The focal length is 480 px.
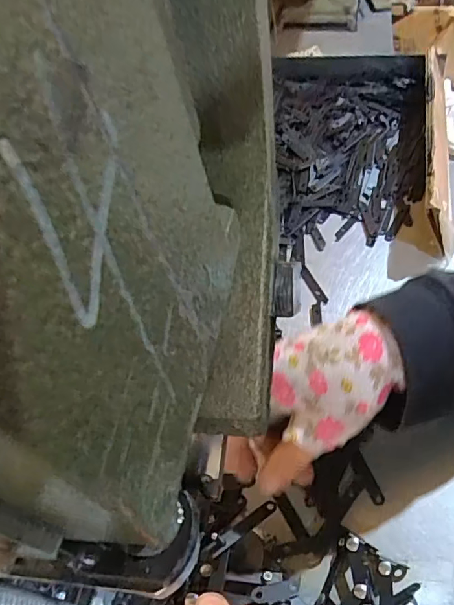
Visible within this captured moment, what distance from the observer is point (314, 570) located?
0.925 ft

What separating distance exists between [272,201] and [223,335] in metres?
0.052

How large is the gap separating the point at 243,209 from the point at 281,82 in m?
0.533

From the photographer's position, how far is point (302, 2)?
2.601 metres

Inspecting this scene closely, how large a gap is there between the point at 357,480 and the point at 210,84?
254 millimetres

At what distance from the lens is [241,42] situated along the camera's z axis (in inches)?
6.42

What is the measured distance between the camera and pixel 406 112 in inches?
23.34

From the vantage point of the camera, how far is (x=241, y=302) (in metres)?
0.182

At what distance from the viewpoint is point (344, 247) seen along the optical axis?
473 mm

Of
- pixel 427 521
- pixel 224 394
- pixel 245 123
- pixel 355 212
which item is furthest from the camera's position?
pixel 355 212

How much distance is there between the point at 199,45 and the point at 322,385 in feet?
0.511

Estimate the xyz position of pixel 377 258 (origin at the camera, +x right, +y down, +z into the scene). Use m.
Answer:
(0.144, -0.040, 0.454)

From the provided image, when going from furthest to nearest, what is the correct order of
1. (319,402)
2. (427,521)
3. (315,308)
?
(315,308), (427,521), (319,402)

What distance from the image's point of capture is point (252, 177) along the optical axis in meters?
0.172

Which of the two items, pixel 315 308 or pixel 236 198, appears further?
pixel 315 308

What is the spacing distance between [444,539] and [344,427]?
4.69 inches

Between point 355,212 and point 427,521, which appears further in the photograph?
point 355,212

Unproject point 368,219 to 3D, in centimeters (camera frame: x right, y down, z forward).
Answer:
(14.4, -8.2, 49.2)

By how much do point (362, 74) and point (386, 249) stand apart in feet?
0.947

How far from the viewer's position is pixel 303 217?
19.82 inches

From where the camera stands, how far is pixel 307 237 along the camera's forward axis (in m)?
0.491

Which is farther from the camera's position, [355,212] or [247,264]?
[355,212]

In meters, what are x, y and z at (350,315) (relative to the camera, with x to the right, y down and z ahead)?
(0.071, 0.008, 0.273)
